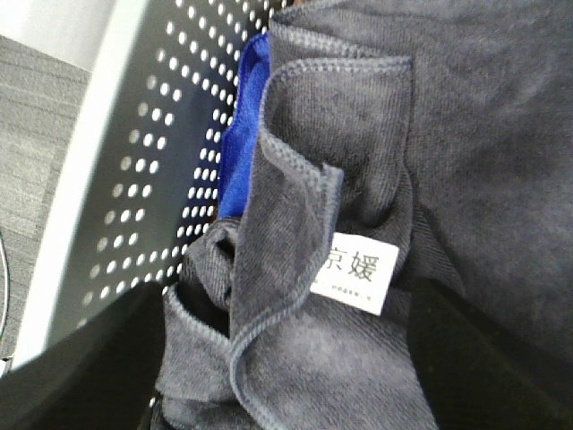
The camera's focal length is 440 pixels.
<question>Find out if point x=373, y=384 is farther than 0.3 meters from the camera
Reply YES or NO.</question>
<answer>NO.</answer>
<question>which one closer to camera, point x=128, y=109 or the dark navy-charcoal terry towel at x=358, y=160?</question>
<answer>Point x=128, y=109.</answer>
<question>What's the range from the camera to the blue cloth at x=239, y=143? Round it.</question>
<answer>0.22 meters.</answer>
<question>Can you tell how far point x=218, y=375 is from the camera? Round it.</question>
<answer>0.19 meters.</answer>
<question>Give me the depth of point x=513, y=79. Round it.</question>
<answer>0.18 meters.</answer>
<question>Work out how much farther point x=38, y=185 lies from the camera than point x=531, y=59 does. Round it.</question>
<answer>0.96 meters.</answer>
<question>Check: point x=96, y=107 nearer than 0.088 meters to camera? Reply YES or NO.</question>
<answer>NO.</answer>
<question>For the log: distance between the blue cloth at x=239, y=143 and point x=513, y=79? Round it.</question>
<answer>0.12 meters.</answer>
